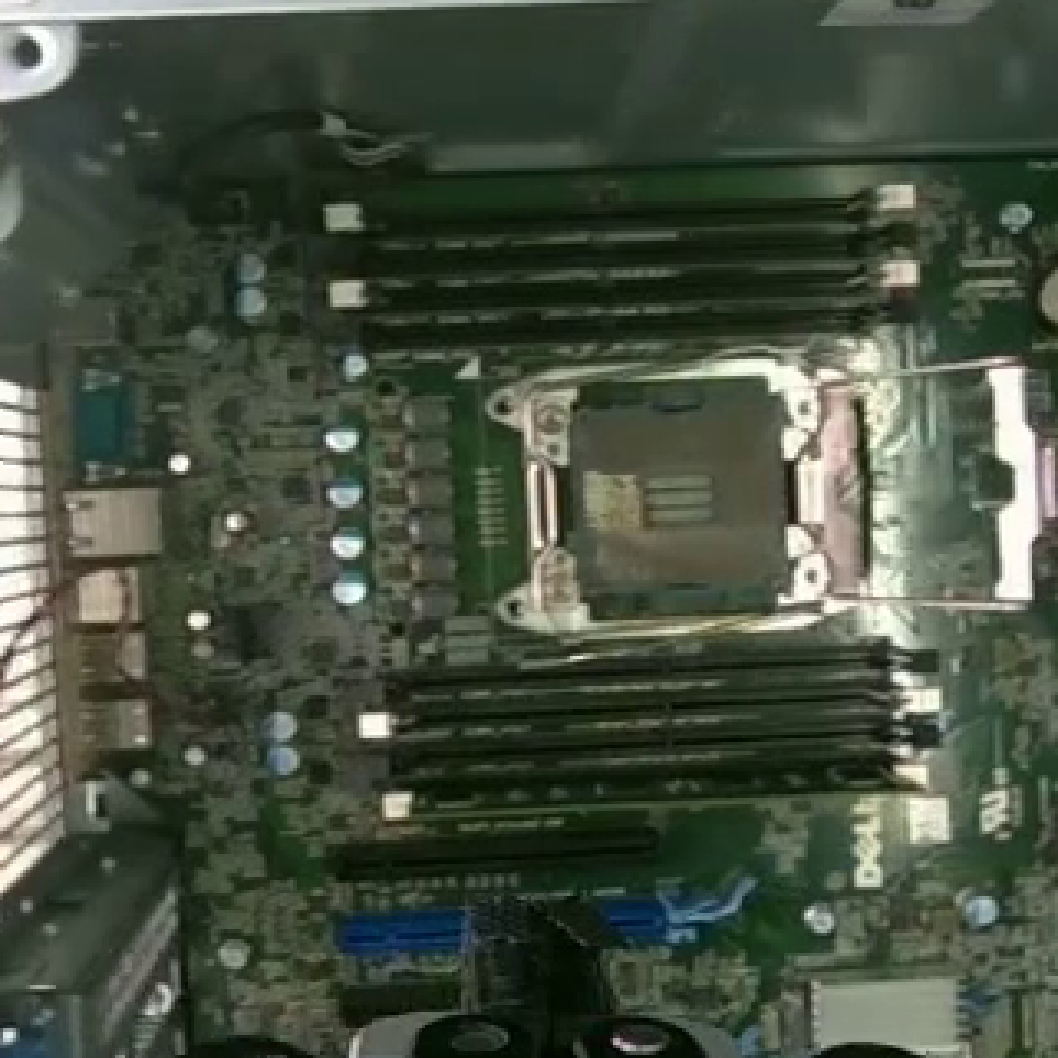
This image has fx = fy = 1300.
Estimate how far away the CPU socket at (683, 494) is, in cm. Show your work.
Actual size ≈ 9.3 cm
Edge pixels: (527, 506), (862, 481)
Size in pixels = √((862 - 527)² + (506 - 481)²) = 336 px
Distance = focal length · actual size / size in pixels = 1300 · 9.3 / 336 = 36.0 cm
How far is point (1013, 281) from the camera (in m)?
0.362
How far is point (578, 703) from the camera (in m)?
0.358
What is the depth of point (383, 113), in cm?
30.7
